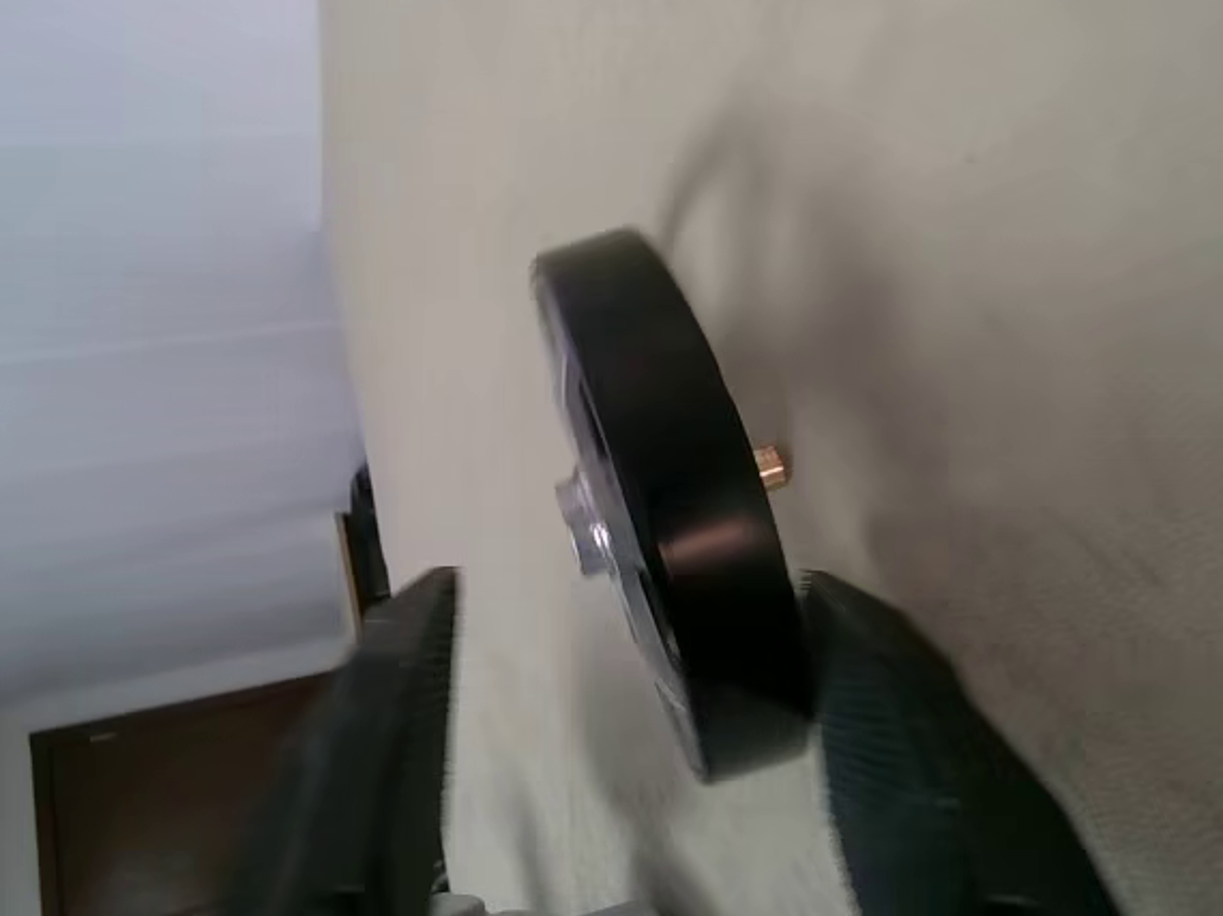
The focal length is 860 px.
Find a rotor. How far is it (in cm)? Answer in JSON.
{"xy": [676, 526], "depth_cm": 8.2}
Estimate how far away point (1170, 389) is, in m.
0.068
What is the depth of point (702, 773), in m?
0.096
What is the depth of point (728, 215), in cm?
12.8
